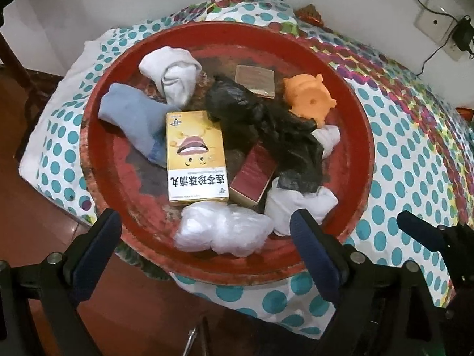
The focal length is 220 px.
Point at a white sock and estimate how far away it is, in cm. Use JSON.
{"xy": [172, 74], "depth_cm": 22.4}
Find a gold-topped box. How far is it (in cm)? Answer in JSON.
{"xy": [255, 79], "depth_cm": 22.6}
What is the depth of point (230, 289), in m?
0.173
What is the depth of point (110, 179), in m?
0.211
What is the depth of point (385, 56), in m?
0.355
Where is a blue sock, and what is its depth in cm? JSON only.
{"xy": [132, 117], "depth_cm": 20.4}
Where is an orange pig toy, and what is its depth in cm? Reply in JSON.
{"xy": [310, 97], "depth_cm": 20.9}
